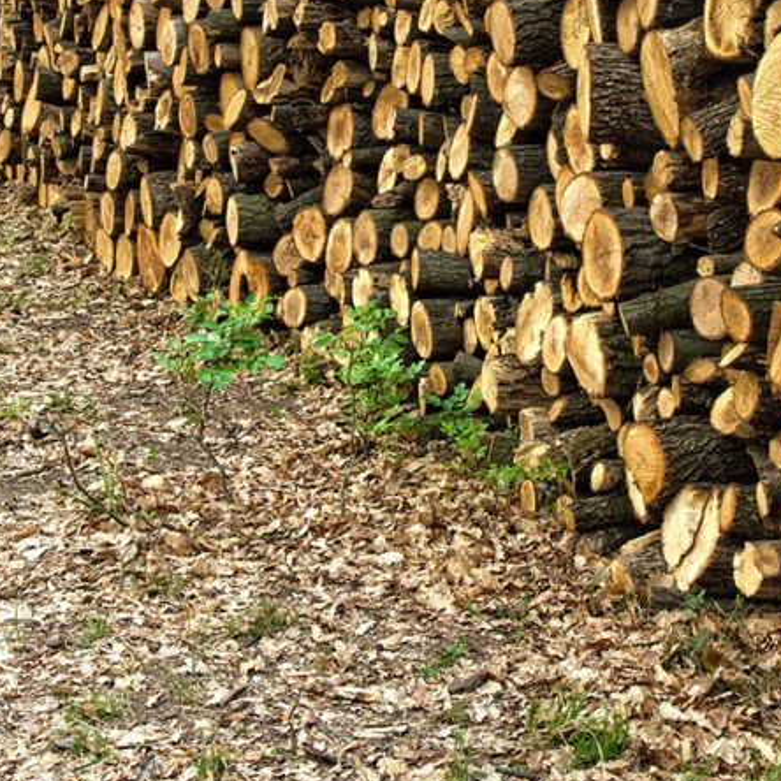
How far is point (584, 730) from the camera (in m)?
3.90
